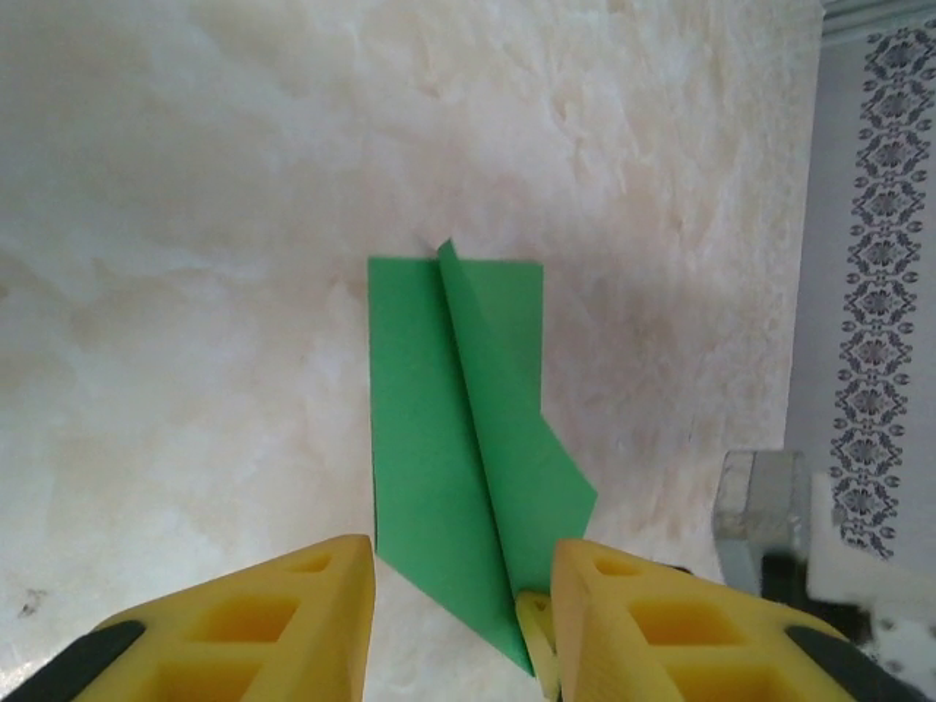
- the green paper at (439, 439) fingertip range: 12 cm
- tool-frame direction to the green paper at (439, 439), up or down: down
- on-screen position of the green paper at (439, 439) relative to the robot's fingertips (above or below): above
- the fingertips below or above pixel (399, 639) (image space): above
